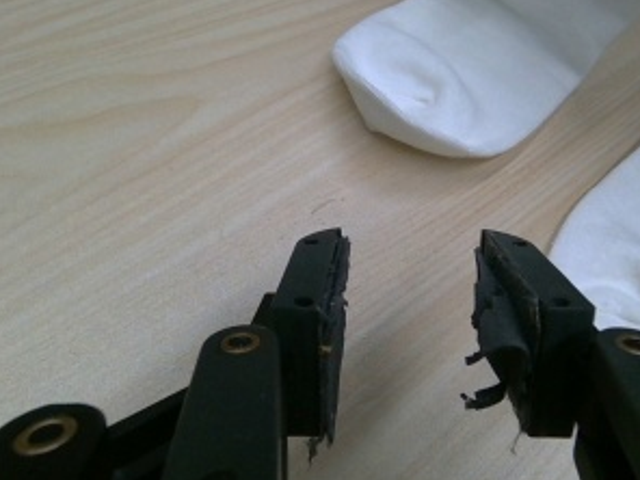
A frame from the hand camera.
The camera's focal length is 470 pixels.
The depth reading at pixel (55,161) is 150mm.
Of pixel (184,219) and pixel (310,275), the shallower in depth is pixel (310,275).
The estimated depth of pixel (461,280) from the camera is 140mm.
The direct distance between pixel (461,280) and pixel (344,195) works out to 46mm.
